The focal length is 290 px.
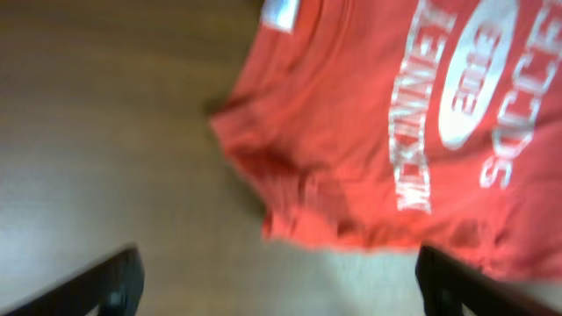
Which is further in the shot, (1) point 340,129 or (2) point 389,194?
(2) point 389,194

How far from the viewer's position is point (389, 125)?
26.8 cm

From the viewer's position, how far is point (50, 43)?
198mm

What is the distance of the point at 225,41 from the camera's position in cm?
22.0

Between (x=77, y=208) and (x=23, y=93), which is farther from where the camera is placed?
(x=77, y=208)

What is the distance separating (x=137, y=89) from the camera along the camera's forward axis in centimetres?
21.8

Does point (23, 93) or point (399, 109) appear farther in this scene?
point (399, 109)

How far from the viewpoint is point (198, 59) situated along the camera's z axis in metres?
0.22

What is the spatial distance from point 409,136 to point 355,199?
0.08 m

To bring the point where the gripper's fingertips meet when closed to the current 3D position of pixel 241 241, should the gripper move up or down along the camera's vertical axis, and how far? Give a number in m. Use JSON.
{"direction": "down", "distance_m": 0.046}

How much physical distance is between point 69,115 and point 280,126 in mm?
163

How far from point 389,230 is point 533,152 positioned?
18.5 cm

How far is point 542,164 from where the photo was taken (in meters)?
0.32

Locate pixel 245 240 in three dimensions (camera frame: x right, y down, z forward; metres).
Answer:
(-0.035, 0.079, 0.275)

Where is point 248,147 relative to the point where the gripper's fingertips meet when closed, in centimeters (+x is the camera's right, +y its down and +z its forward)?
(-2.8, -4.4, 15.3)

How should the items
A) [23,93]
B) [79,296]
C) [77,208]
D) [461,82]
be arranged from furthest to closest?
[461,82]
[77,208]
[23,93]
[79,296]

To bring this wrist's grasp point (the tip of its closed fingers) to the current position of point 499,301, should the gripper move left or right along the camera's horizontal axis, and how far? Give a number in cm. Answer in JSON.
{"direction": "right", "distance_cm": 4.7}

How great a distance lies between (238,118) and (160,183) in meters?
0.09

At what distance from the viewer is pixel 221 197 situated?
25.7 centimetres

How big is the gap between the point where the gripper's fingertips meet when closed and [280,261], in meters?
0.21

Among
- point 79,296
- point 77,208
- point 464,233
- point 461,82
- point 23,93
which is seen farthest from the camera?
point 464,233

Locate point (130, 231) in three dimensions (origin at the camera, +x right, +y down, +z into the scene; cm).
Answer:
(-13.3, 6.4, 24.9)

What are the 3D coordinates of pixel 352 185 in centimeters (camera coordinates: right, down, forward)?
(6.9, 2.6, 27.7)

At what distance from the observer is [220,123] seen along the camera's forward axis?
9.35 inches

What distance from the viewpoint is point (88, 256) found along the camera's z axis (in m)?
0.25

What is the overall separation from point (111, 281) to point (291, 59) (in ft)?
0.66

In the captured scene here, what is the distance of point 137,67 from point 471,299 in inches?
9.29
